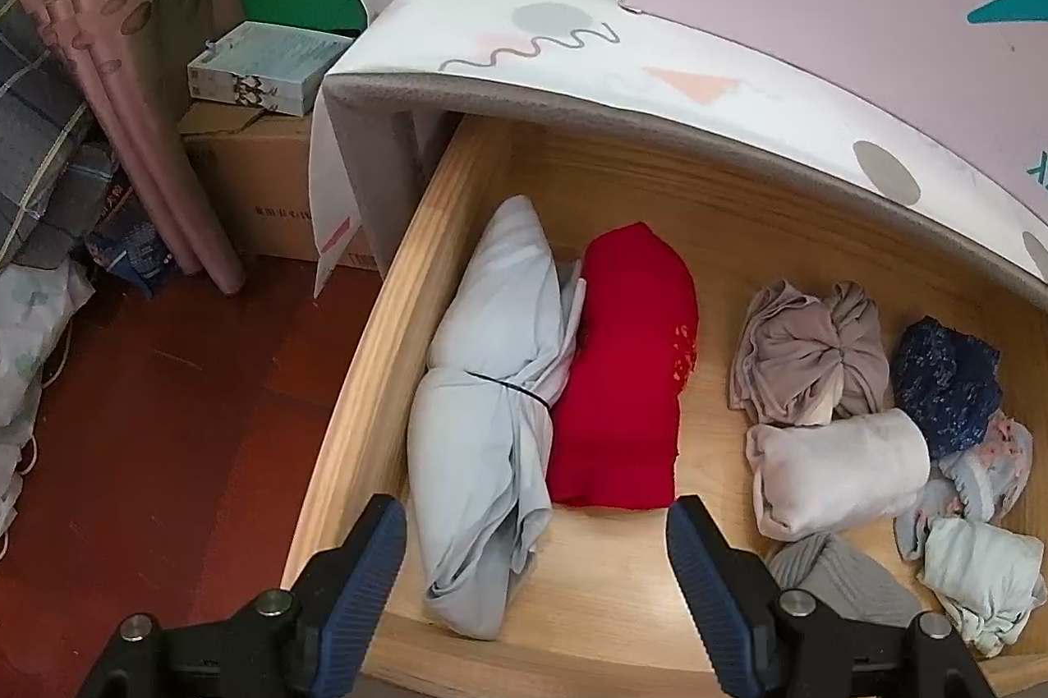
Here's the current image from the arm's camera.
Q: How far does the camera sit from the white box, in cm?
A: ~11.6 cm.
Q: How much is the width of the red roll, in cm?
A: ~5.2 cm.
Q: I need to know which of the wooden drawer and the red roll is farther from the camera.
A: The red roll.
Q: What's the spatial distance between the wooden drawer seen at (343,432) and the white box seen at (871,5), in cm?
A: ~24.1 cm.
